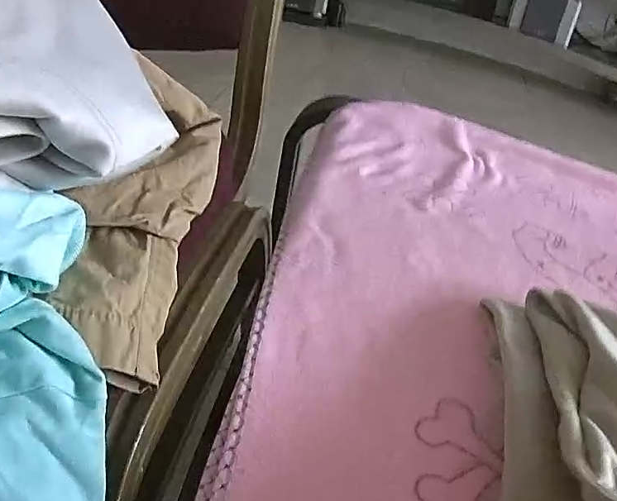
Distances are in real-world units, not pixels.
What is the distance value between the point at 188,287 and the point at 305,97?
1.411m

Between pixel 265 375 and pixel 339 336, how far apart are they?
0.053 m

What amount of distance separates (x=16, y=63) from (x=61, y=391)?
125 millimetres

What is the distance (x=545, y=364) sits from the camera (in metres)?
0.318

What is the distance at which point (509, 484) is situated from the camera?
10.05 inches

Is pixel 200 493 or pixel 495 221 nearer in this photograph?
pixel 200 493

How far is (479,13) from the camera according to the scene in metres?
2.172

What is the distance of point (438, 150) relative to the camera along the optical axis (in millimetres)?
560

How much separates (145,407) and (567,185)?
47.1 cm

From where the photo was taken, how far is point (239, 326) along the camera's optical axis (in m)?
0.328

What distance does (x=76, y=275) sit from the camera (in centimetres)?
24.5

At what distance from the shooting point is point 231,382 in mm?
298

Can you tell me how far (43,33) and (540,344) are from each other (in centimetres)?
30.4

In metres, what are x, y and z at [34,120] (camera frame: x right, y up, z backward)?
(-0.094, 0.050, -0.198)

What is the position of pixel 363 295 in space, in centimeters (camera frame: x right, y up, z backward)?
(3.3, -2.7, -36.5)

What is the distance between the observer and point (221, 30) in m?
0.436

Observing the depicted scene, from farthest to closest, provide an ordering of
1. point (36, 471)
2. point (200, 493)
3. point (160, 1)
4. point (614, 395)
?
point (160, 1), point (614, 395), point (200, 493), point (36, 471)

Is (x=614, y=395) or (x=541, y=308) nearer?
(x=614, y=395)

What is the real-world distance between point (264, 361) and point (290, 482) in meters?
0.073

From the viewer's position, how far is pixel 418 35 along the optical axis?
90.82 inches

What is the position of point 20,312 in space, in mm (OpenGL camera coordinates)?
(-105, -18, -207)

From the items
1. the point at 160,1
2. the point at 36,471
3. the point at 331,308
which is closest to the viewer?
the point at 36,471

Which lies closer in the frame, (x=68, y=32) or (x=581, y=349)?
(x=68, y=32)
